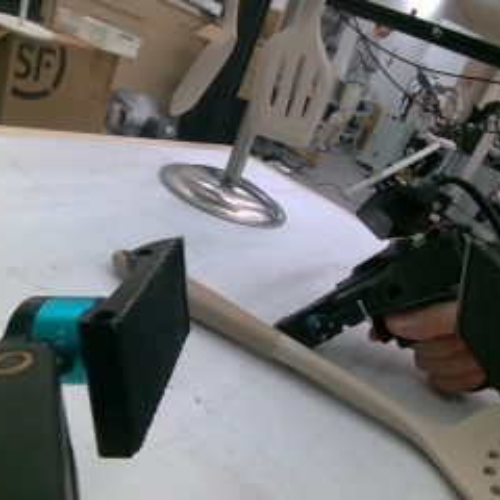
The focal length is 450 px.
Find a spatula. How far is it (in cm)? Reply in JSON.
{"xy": [294, 71], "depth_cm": 39.3}
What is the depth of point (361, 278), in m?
0.30
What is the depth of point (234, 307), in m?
0.28
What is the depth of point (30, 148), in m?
0.41
